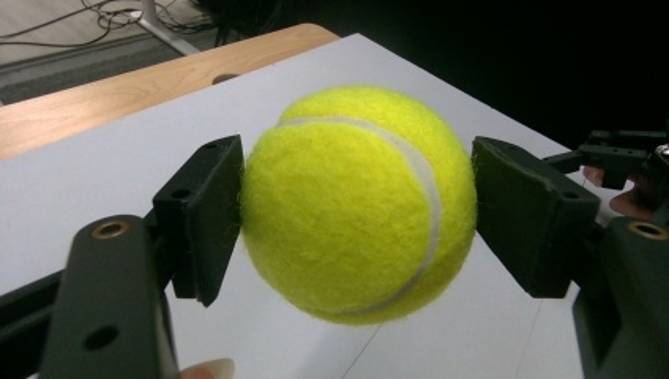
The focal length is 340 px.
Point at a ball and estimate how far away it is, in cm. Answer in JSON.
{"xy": [358, 204], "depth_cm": 8.2}
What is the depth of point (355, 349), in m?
0.23
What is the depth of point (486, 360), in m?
0.24
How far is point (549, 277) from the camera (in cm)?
8.1
